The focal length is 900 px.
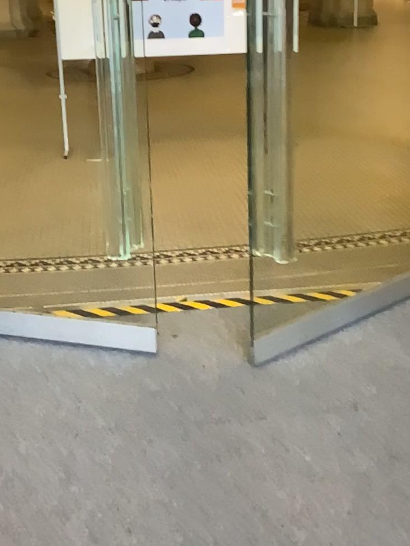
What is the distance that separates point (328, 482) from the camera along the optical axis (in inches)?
105

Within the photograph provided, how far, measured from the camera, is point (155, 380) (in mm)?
3333

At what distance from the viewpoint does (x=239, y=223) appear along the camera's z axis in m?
4.94

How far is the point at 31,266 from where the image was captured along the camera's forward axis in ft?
14.5

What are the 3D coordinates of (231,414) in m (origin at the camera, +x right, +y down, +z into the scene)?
(0.09, 0.48, 3.06)

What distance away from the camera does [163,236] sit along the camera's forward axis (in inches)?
187

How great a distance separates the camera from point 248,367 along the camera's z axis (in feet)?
11.1

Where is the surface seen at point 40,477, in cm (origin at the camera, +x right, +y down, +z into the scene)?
(-49, 61, 273)

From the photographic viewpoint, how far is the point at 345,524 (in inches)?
97.7

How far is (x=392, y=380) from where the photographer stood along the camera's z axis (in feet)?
10.7

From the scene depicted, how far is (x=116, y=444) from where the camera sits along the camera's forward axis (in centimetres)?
290
